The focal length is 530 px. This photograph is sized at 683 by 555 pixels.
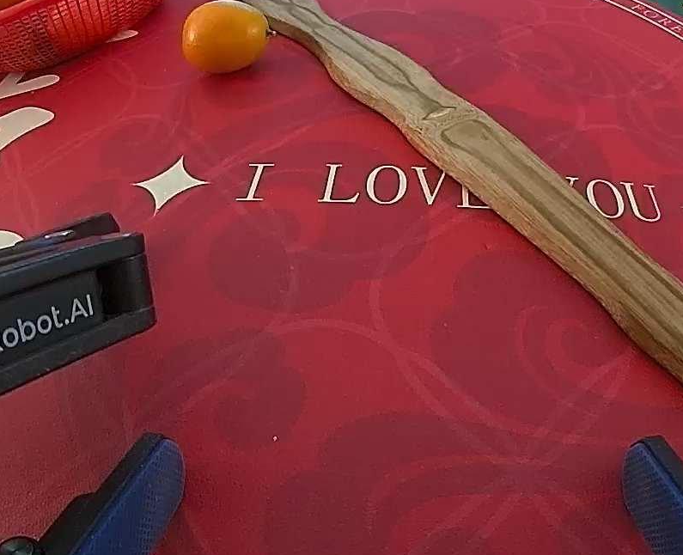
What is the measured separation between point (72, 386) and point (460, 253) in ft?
0.379

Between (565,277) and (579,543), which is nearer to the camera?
(579,543)

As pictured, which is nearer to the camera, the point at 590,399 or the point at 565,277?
the point at 590,399

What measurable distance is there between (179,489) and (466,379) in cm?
7.3

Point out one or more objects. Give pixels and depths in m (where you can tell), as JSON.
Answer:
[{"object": "long wooden back scratcher", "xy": [535, 225], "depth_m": 0.142}, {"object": "red mesh basket", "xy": [54, 27]}, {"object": "loose orange", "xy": [223, 36], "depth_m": 0.199}]

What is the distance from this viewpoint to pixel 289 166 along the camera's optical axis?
176mm

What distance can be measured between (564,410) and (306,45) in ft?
0.622

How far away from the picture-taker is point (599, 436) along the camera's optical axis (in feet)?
0.362

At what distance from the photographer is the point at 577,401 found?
0.117 meters

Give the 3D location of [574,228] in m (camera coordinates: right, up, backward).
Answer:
(0.065, 0.014, -0.139)

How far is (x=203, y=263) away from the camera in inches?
6.05

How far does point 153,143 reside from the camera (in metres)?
0.194

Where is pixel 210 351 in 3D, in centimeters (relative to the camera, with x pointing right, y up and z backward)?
(-3.5, -1.9, -13.5)

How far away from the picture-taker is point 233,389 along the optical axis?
0.128 meters

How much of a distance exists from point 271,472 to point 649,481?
8.2cm

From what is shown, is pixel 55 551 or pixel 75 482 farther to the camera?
pixel 75 482

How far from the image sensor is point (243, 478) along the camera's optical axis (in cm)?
11.4

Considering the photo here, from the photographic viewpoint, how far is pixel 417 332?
0.133m
